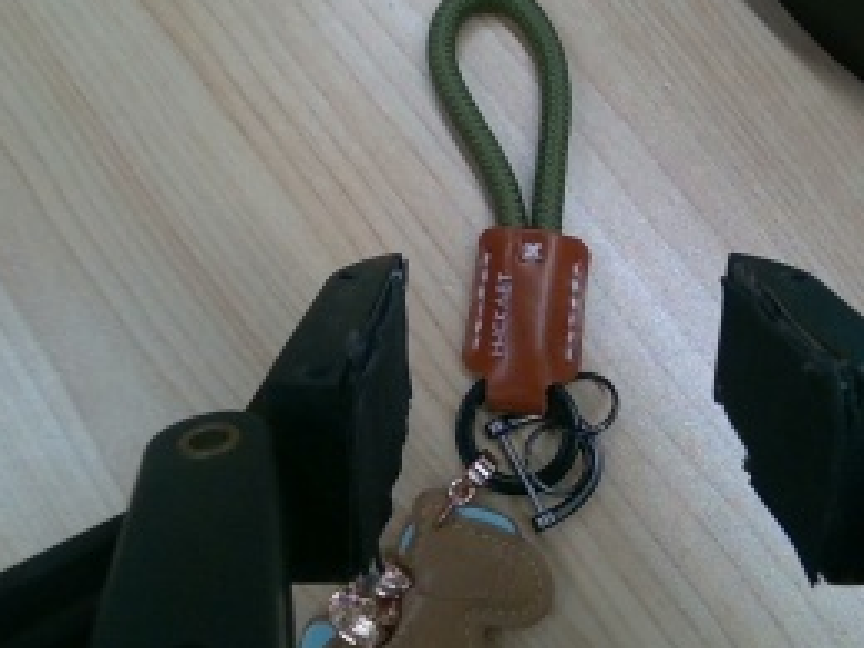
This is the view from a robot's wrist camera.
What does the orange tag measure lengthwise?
4.0 cm

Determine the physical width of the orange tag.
2.4 cm

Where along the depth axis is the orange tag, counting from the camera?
15.6 cm

